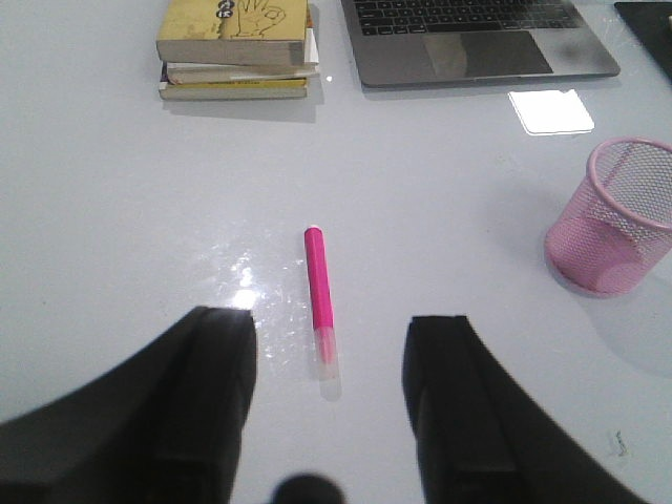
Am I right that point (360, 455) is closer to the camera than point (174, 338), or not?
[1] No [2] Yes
1
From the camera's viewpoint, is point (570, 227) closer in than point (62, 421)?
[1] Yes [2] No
2
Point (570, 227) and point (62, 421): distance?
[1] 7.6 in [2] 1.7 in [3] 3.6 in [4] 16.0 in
4
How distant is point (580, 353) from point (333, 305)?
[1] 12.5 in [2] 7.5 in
2
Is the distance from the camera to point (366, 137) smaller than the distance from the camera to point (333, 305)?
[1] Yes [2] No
2
